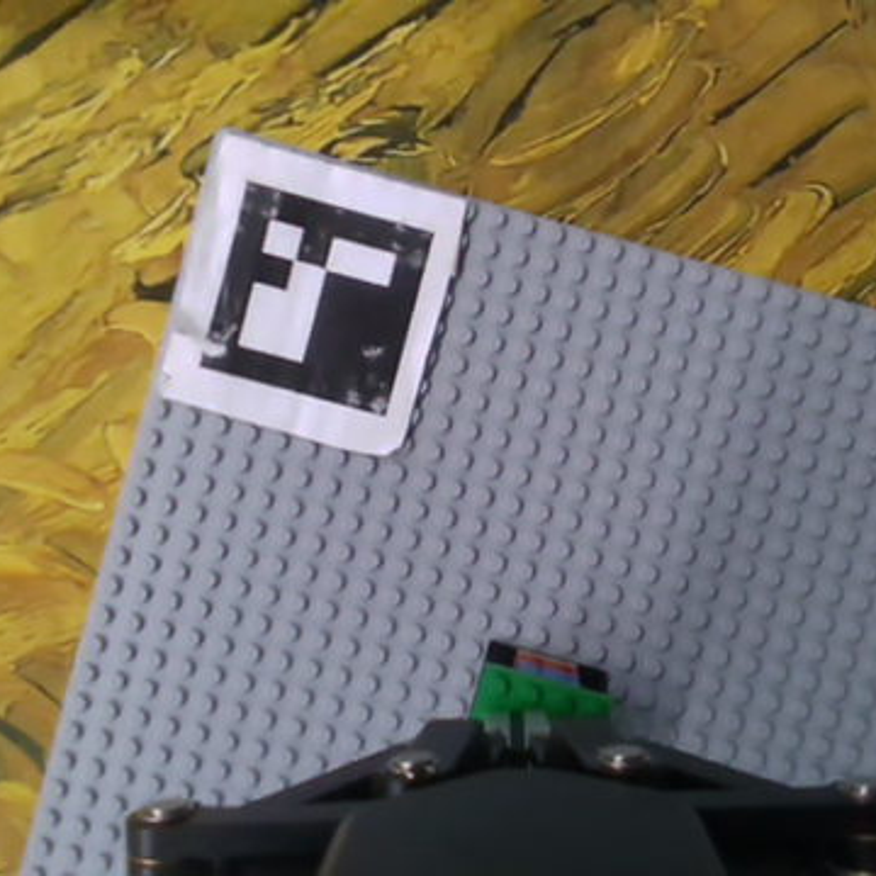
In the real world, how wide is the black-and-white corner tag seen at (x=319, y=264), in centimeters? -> Around 6.7 centimeters across.
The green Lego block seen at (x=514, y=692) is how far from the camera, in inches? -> 10.5 inches, roughly.
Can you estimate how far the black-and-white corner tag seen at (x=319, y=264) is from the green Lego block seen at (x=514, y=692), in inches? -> Around 4.7 inches, point to point.
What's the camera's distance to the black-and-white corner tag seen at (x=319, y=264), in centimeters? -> 28.6 centimeters or so.
